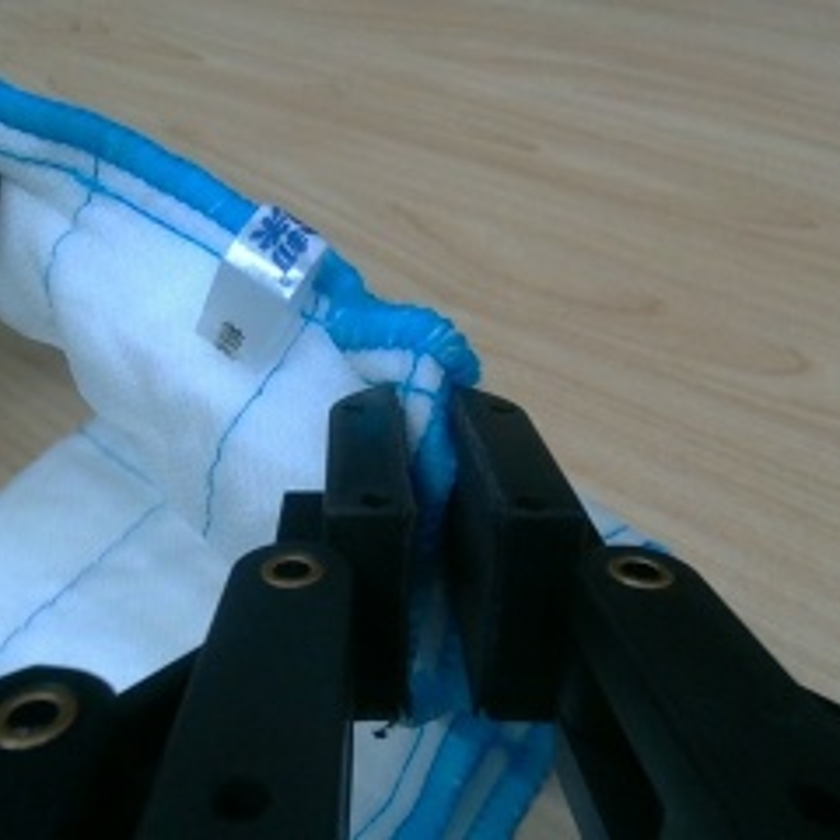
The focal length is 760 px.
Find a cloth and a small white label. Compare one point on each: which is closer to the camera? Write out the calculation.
Cloth: pixel (71, 582), depth: about 17.9 cm
Small white label: pixel (271, 260), depth: about 9.8 cm
Comparison: 9.8 < 17.9
Answer: small white label
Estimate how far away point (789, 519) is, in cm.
17.5
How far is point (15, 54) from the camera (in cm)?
39.4
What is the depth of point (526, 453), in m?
0.09
